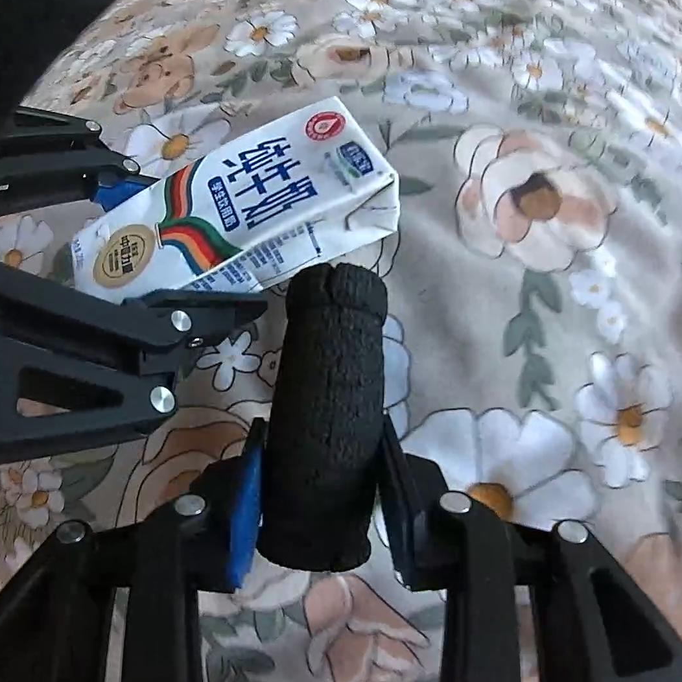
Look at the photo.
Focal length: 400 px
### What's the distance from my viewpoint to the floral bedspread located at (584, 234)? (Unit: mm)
Approximately 146 mm.

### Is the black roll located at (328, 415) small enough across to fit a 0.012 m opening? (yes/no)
No.

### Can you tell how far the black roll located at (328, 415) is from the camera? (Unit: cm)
Around 8.9 cm.

